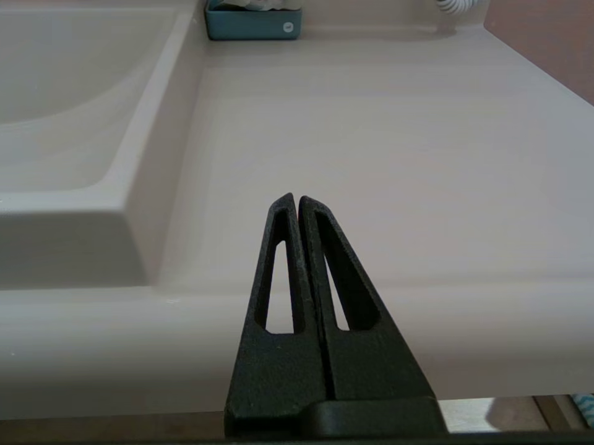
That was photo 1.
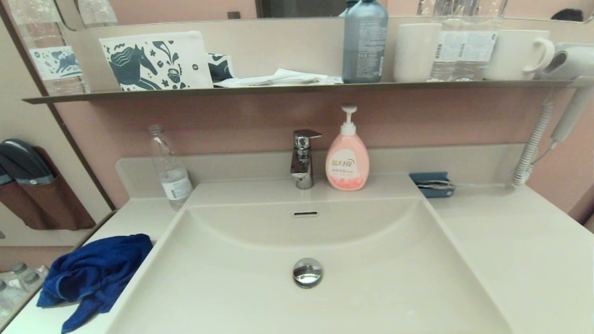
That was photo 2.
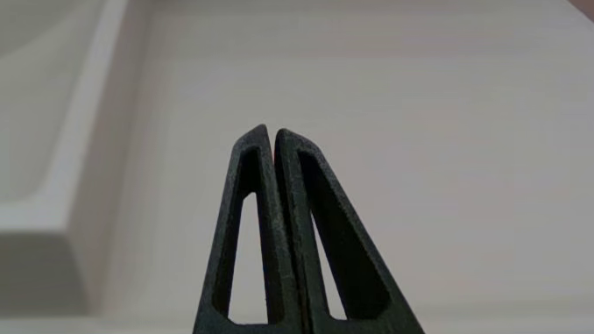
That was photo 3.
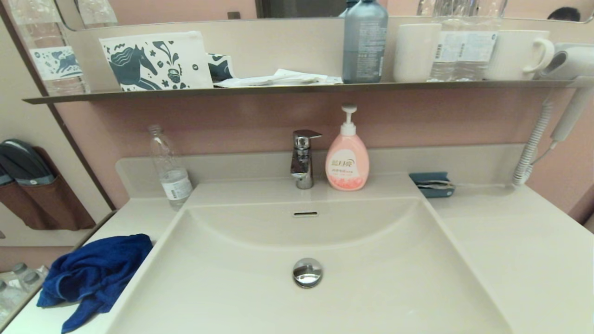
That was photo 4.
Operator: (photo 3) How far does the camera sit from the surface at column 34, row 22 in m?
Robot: 0.456
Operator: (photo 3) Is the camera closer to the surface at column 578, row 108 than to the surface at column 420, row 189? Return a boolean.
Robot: false
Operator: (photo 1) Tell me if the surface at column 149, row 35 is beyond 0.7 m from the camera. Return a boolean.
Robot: false
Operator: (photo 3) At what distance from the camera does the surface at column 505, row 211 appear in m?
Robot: 0.315
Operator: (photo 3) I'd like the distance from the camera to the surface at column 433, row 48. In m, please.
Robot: 0.443
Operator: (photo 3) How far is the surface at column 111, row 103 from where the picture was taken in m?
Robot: 0.304
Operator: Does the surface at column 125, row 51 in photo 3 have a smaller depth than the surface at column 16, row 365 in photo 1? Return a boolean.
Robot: false
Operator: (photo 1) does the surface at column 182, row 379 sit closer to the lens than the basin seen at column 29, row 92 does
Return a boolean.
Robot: true
